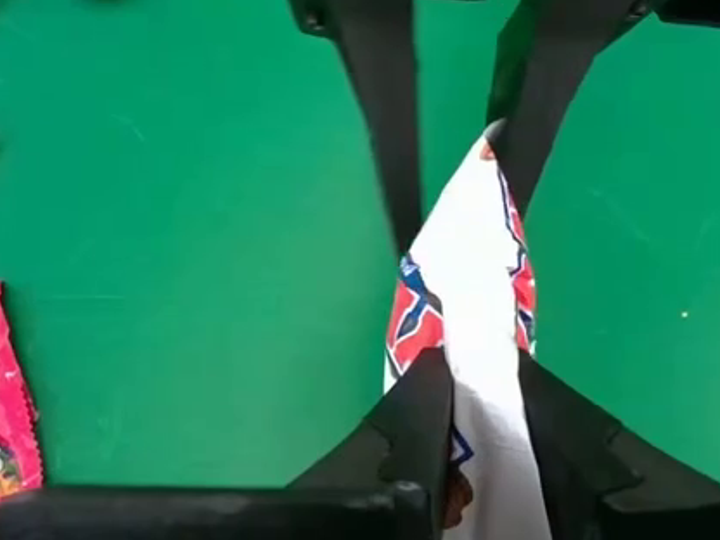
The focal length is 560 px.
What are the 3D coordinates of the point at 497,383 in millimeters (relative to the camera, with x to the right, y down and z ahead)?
(22, 18, 89)

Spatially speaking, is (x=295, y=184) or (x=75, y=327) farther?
(x=295, y=184)

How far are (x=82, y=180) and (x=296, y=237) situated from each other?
0.416 feet

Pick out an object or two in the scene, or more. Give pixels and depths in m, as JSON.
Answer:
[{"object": "white candy", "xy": [473, 336], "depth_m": 0.099}]

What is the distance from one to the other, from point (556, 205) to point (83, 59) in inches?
12.23

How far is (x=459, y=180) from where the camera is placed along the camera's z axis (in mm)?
120

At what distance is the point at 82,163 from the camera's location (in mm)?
332

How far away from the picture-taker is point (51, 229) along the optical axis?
310 millimetres

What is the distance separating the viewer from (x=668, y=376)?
268mm

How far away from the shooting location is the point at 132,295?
0.954 feet

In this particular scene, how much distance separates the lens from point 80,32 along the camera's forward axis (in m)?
0.386

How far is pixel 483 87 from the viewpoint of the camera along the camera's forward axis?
0.366 meters

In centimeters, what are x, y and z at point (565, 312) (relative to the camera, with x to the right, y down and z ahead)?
(10.8, 2.2, 28.6)

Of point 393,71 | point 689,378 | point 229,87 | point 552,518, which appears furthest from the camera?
point 229,87

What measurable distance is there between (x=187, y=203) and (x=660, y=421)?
0.886ft

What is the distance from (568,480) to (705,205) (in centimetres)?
32.4

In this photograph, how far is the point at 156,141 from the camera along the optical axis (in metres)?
0.340

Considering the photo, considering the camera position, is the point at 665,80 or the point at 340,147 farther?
the point at 665,80
